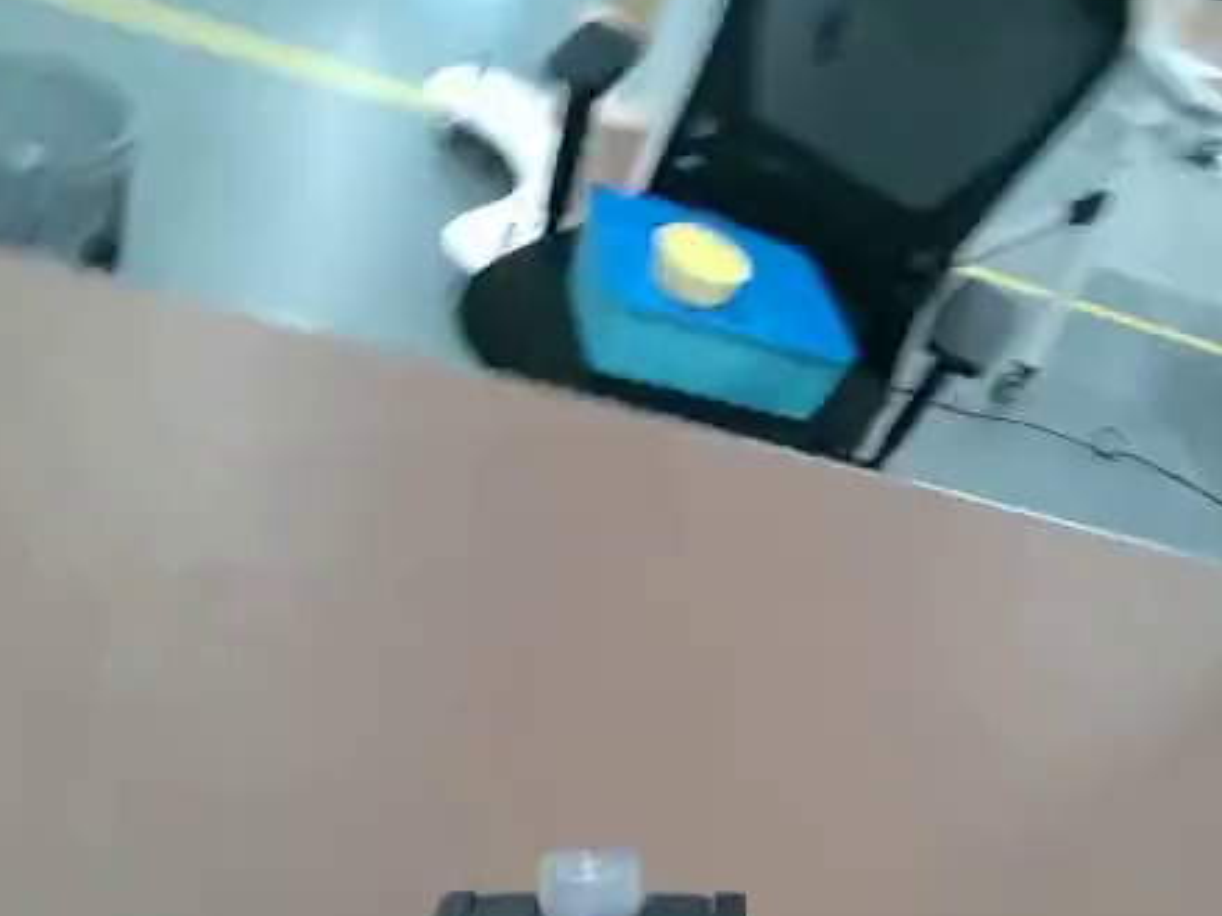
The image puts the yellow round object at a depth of 126.4 cm.
